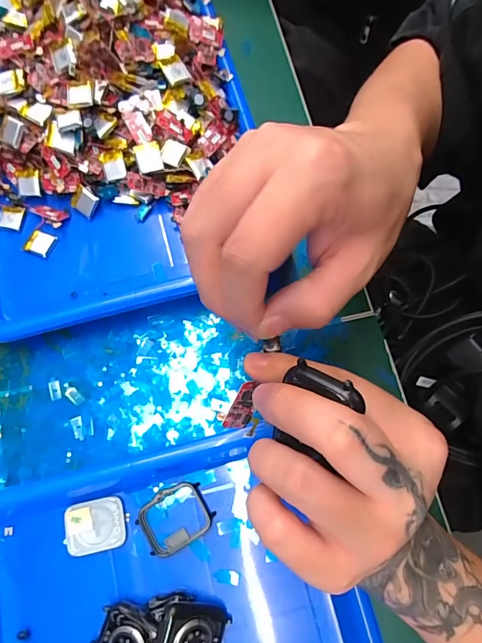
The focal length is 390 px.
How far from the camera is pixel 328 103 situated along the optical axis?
0.681 m

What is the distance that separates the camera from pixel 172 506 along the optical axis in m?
0.264

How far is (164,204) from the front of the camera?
340mm

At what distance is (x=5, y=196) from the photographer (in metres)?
0.349

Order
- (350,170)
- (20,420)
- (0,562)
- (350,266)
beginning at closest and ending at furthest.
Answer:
(350,170)
(350,266)
(0,562)
(20,420)

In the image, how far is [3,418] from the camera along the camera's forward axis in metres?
0.292

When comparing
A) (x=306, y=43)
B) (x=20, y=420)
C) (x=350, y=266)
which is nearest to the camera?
(x=350, y=266)

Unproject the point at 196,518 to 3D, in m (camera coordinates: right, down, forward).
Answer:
(-0.031, 0.140, 0.259)

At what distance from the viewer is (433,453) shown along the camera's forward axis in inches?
5.70

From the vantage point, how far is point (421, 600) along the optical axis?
177 mm

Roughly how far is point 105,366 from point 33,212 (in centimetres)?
14.3

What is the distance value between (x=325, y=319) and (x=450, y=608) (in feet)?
0.534

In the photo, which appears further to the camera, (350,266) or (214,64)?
(214,64)

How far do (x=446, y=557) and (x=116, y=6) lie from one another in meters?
0.455

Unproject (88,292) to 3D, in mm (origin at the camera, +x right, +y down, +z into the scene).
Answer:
(-121, -20, 318)

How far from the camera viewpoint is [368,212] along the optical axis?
0.162 m

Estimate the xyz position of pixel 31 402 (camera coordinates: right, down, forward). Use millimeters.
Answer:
(-159, 65, 296)

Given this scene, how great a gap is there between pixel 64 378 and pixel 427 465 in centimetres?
26.1

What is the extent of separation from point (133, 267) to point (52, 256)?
0.215 feet

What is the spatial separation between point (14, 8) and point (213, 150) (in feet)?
0.745

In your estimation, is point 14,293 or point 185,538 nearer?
point 185,538

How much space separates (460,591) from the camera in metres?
0.181
